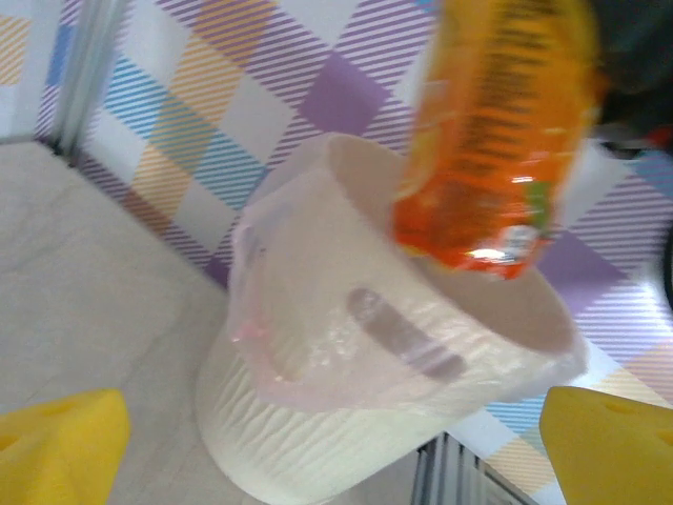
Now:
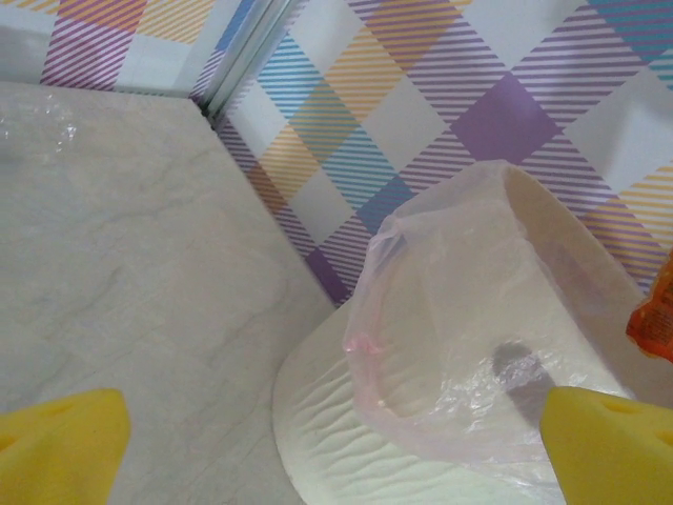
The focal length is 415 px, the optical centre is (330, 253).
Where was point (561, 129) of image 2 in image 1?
[389, 92]
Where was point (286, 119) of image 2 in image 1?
[145, 139]
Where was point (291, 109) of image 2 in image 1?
[147, 129]
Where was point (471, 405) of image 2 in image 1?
[338, 352]
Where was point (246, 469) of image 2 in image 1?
[182, 483]
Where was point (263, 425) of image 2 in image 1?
[190, 437]
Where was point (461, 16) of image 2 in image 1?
[277, 7]
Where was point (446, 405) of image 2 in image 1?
[318, 359]
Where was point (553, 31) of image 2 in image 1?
[358, 6]
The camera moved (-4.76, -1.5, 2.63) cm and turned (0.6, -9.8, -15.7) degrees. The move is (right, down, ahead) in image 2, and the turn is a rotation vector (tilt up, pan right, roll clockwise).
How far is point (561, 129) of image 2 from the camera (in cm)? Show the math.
Same point in image 1: (389, 92)
Lens distortion: small
Without the rotation = (389, 92) rotated by (-0.6, 9.8, 15.7) degrees = (506, 122)
Shift in x = 506 − 561 = -55 px
Pixels from centre = 506 − 330 = 176 px
Depth = (focal length × move right − pixels from centre × move ahead) / shift = (415 × (-4.76) − 176 × 2.63) / (-55) = (-1975.4 − 462.88) / (-55) = -2438.28 / (-55) = 44.3 cm
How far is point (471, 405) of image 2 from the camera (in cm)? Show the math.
Same point in image 1: (338, 352)
Lens distortion: small
Without the rotation = (338, 352) rotated by (-0.6, 9.8, 15.7) degrees = (381, 366)
Shift in x = 381 − 471 = -90 px
Pixels from centre = 381 − 330 = 51 px
Depth = (focal length × move right − pixels from centre × move ahead) / shift = (415 × (-4.76) − 51 × 2.63) / (-90) = (-1975.4 − 134.13) / (-90) = -2109.53 / (-90) = 23.4 cm
